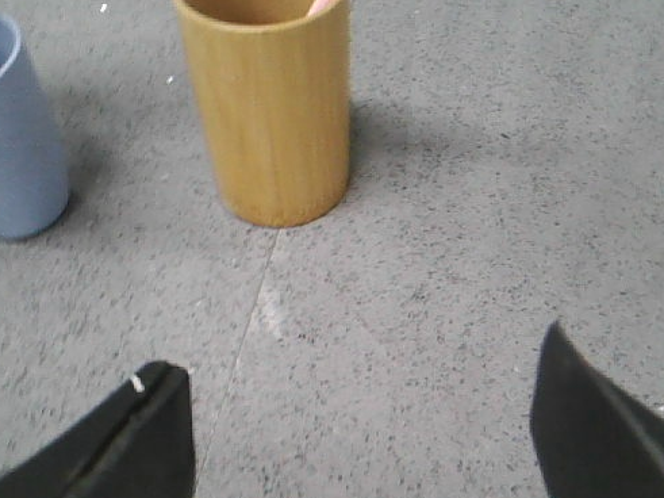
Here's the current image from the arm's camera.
Depth estimate for point 298,71, please. In cm, please. Answer: 29.5 centimeters
Depth estimate for point 199,237, please. In cm, please. Answer: 37.8 centimeters
Depth estimate for point 269,360, please. In cm, please. Answer: 32.9 centimeters
Depth estimate for point 363,421, please. In cm, please. Answer: 30.8 centimeters
